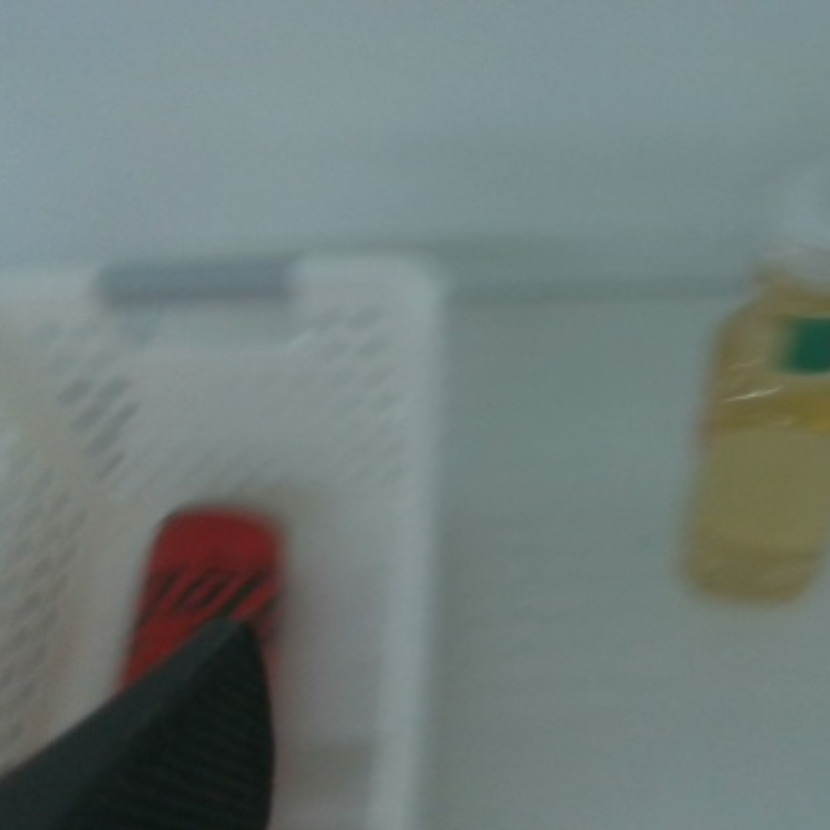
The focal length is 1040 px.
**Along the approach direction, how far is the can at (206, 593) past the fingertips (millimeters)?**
About 275 millimeters.

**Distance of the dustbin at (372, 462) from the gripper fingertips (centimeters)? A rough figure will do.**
About 36 centimeters.

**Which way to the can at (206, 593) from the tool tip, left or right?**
Left.

